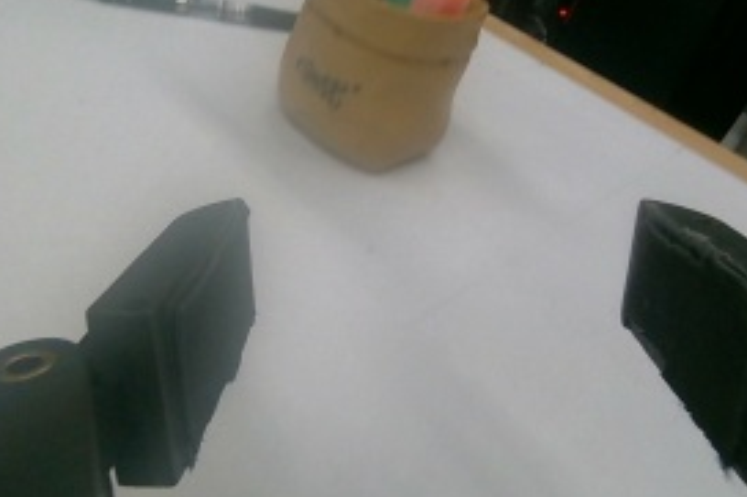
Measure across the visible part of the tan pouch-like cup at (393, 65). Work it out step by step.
Actual size ~ 7.6 cm
Opposite edges: (294, 27), (455, 90)
Size in pixels = sqrt((455 - 294)**2 + (90 - 27)**2) = 173 px
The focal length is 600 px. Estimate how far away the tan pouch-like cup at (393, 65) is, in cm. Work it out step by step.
Distance = focal length * actual size / size in pixels = 600 * 7.6 / 173 = 26.4 cm
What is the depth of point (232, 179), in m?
0.244
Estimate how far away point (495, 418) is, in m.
0.187
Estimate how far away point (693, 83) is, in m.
1.555
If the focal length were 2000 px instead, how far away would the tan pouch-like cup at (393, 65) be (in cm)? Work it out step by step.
Distance = focal length * actual size / size in pixels = 2000 * 7.6 / 173 = 87.9 cm
